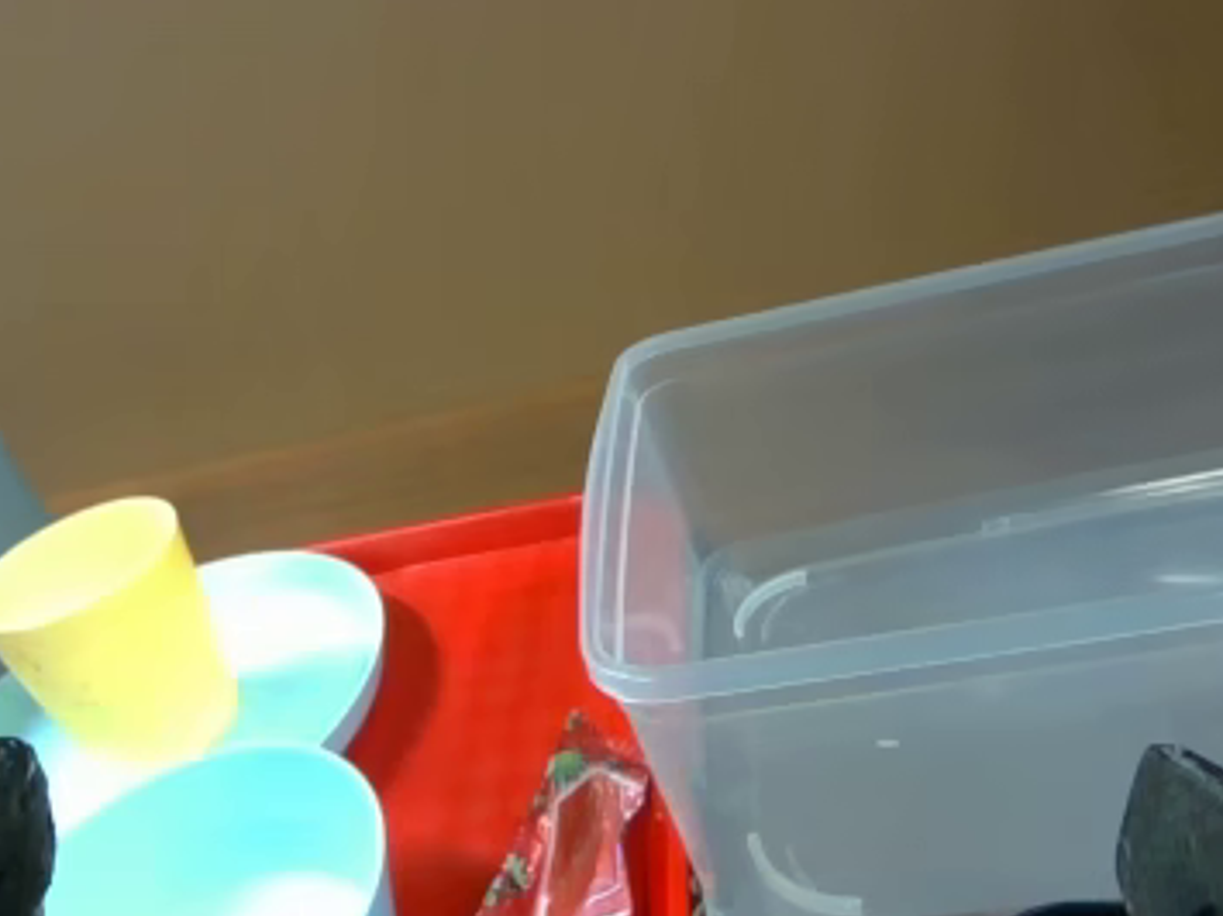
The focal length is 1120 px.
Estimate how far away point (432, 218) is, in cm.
60.6
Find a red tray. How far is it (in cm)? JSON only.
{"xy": [484, 680], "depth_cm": 41.4}
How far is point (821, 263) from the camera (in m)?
0.600
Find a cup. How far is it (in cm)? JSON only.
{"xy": [87, 611], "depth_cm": 36.2}
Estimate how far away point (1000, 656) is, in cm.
22.7
